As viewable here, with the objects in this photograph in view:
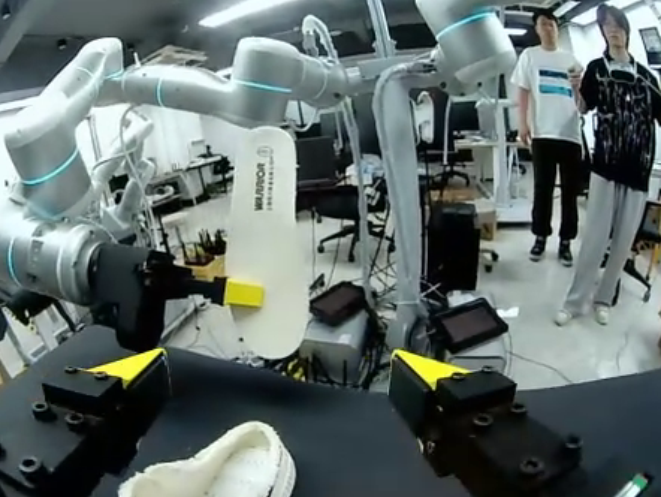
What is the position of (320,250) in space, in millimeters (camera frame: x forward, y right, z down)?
(2867, -87, 20)

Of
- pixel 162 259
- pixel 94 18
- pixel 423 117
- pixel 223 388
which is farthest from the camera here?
pixel 94 18

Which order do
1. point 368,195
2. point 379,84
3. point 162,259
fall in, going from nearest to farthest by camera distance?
1. point 162,259
2. point 379,84
3. point 368,195

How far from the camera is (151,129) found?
1210mm

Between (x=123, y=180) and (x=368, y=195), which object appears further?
(x=123, y=180)

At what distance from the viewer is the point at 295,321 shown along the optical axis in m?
0.31

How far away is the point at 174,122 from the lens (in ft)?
17.38

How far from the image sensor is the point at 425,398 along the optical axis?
8.3cm

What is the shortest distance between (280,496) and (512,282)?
215.8 centimetres

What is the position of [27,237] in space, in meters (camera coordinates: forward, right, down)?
(0.245, -0.354, -0.012)

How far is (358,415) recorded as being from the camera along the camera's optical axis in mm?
321

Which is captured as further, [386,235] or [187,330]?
[386,235]

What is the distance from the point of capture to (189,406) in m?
0.34

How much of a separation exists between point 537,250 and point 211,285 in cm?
257.7

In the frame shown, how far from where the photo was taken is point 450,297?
4.249 feet

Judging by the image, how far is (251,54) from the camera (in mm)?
476

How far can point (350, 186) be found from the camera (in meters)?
1.51

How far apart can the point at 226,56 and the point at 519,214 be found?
524.3 centimetres

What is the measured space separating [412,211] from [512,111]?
3.28m

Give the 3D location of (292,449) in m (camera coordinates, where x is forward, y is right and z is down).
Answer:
(0.281, -0.032, 0.211)

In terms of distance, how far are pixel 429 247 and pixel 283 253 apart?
3.960ft

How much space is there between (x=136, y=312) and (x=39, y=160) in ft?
0.84

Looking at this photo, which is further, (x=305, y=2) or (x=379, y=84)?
(x=305, y=2)
